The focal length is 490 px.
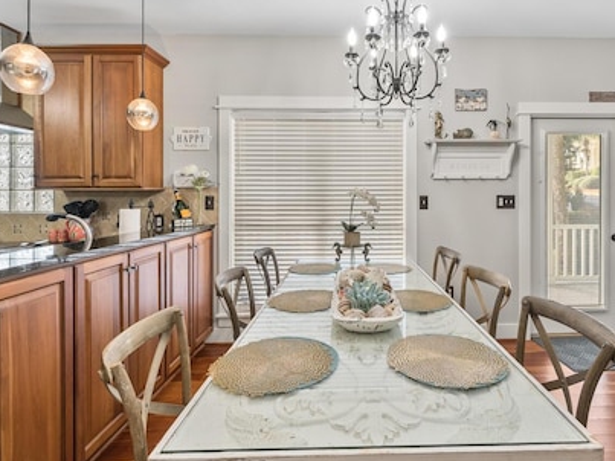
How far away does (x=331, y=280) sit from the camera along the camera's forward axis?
2.48 m

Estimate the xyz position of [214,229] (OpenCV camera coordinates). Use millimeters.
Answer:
(-758, -2, 4174)

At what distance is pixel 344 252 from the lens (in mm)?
3893

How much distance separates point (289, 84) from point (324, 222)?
1173 millimetres

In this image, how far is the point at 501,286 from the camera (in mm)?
1823

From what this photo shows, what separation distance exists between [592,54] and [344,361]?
156 inches

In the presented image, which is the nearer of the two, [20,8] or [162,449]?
[162,449]

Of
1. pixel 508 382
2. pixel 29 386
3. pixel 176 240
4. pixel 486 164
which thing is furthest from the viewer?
pixel 486 164

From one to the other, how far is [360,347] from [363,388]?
1.00ft

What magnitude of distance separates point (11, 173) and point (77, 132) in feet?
2.96

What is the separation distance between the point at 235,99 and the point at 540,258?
290 cm

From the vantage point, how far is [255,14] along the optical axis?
12.2ft

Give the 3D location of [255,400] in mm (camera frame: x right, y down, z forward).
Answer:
(-104, 354, 1020)

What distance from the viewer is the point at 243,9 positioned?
3649 millimetres

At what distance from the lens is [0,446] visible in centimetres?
162

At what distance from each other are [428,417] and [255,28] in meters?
3.69

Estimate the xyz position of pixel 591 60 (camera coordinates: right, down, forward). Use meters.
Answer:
(2.39, -1.43, 3.92)

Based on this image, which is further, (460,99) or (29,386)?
(460,99)

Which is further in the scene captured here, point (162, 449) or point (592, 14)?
point (592, 14)

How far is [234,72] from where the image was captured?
4151 mm

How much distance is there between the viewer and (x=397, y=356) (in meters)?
1.23

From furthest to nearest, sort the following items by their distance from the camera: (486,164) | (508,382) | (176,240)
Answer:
(486,164), (176,240), (508,382)

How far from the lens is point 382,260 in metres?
3.47
